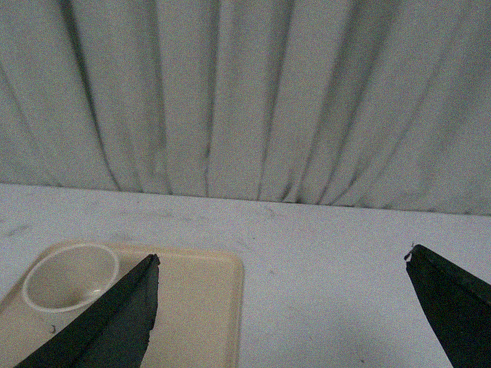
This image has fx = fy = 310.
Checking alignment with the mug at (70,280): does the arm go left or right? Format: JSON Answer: {"value": "left"}
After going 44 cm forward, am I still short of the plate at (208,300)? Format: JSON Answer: {"value": false}
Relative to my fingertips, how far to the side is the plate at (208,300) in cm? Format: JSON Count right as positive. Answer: {"right_cm": -6.0}
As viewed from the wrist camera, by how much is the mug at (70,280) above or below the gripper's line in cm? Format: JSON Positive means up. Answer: {"up_cm": -22.7}
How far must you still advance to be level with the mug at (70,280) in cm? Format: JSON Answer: {"value_cm": 20.0}
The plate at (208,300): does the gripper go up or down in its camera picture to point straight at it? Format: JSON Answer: {"value": "down"}
